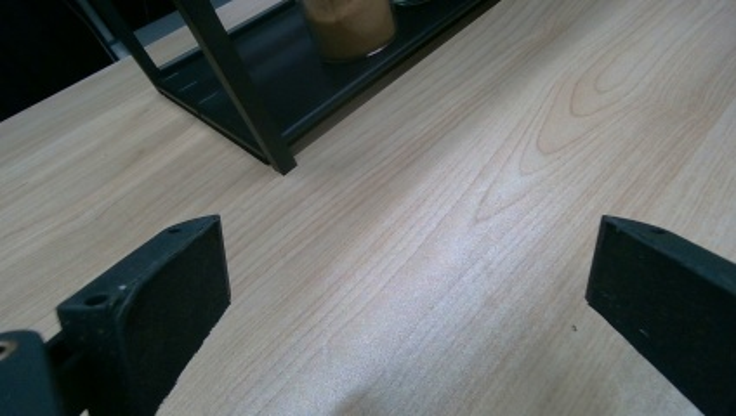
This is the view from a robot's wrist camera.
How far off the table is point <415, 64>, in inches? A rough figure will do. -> around 0 in
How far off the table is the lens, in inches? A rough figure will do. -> around 4 in
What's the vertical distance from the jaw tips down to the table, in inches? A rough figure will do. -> around 1 in
